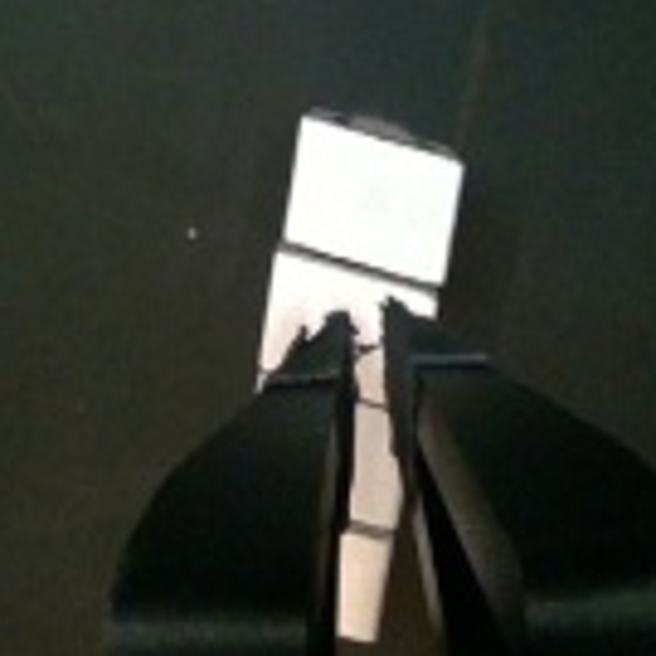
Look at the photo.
What depth would a depth sensor at the camera report for the point at (614, 357), in centimeters? Leave out the unit.

20.2

Find the depth of the point at (595, 634). Report lengths in centimeters. Leave out the unit.

7.2

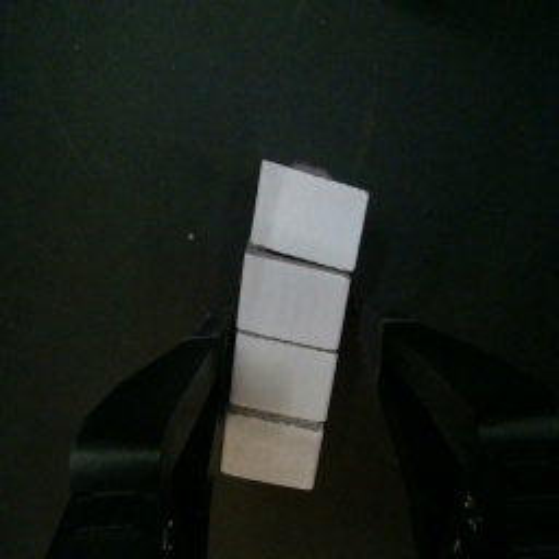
What depth would a depth sensor at the camera report for the point at (485, 119), in centimeters? Leave out the unit.

13.9

Find the depth of the point at (31, 335). Report lengths in centimeters. Leave out the unit.

16.3

